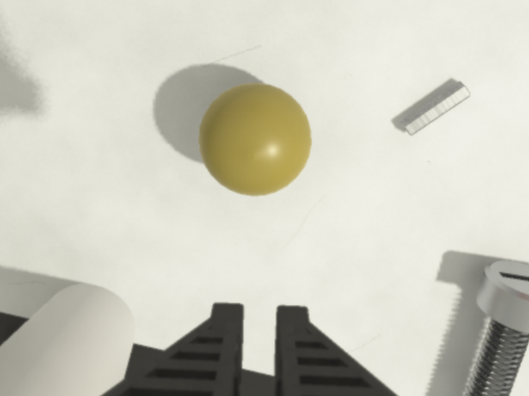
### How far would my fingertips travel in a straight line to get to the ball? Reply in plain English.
The straight-line distance between the gripper tips and the ball is 4.0 in.

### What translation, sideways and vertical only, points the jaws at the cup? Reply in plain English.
The end effector points straight at the cup after shifting 3.6 in left and 2.8 in down.

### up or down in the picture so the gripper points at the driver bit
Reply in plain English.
To point right at the driver bit, the image-frame shift for the gripper is up.

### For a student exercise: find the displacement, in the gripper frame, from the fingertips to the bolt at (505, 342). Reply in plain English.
The end effector reaches the bolt at (505, 342) with its fingertips after moving 4.6 in right, 3.3 in down and 4.8 in forward.

